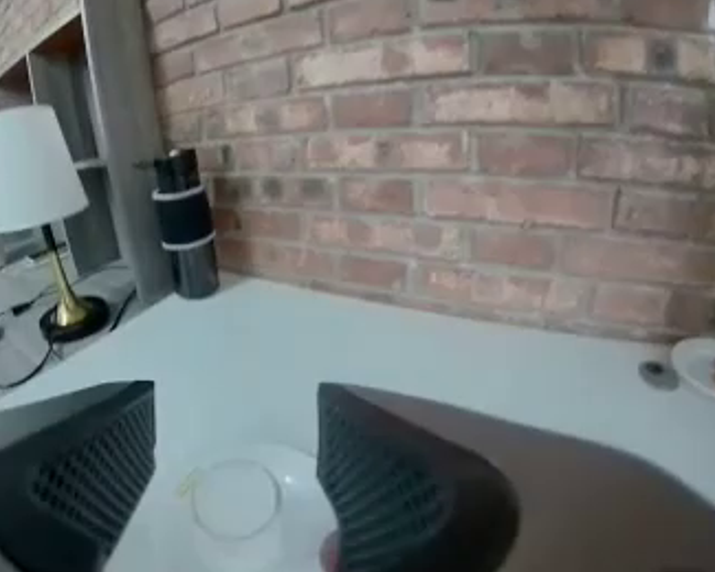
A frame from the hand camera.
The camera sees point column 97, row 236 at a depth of 62.6 centimeters.
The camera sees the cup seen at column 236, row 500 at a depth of 25.1 centimeters.
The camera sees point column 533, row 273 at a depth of 44.8 centimeters.
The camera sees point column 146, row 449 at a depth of 8.9 centimeters.
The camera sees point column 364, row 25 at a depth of 35.4 centimeters.
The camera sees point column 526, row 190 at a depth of 40.4 centimeters.
